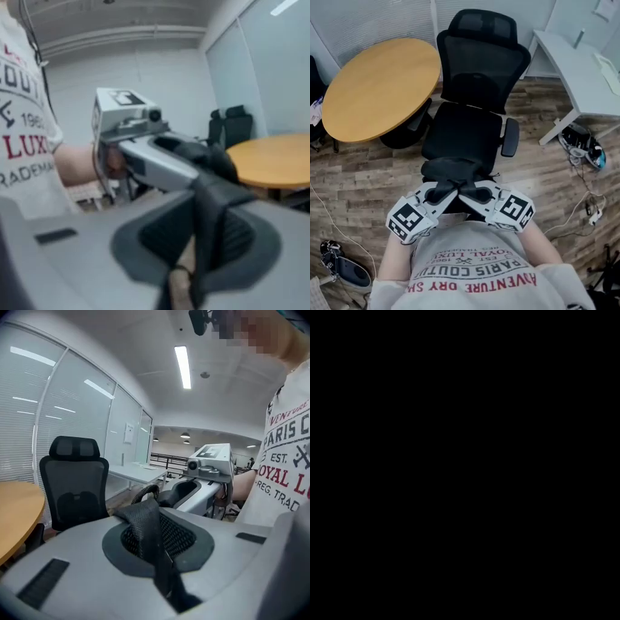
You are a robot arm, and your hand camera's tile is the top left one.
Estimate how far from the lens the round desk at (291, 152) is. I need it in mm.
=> 575 millimeters.
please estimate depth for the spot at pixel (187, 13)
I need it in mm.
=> 1907 millimeters.
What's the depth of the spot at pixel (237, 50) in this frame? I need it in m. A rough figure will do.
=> 1.27 meters.
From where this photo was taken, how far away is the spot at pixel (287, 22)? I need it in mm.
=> 461 millimeters.
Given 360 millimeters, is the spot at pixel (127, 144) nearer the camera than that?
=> Yes.
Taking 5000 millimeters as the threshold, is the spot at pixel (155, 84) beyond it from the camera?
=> No.
